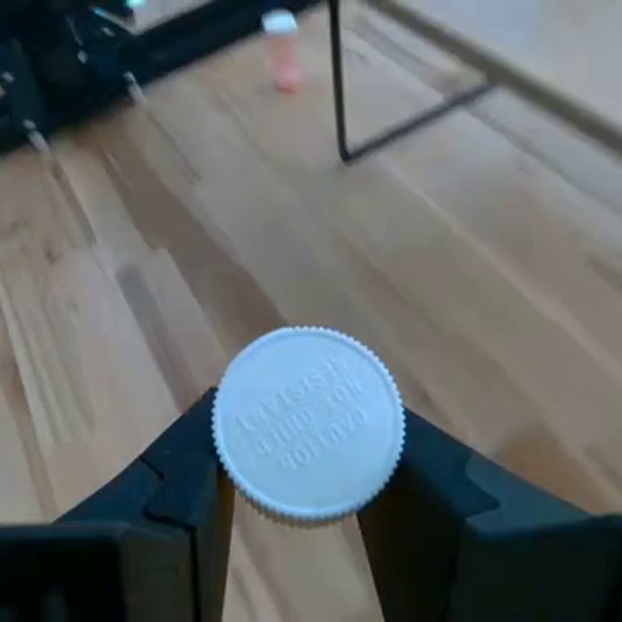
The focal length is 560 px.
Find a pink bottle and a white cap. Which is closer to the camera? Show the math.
Pink bottle: at (282, 28), depth ≈ 46.9 cm
White cap: at (308, 424), depth ≈ 7.6 cm
Depths: 7.6 < 46.9
Closer to the camera: white cap
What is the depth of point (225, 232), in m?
0.42
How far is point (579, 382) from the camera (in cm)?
30.3
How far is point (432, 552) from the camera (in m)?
0.07
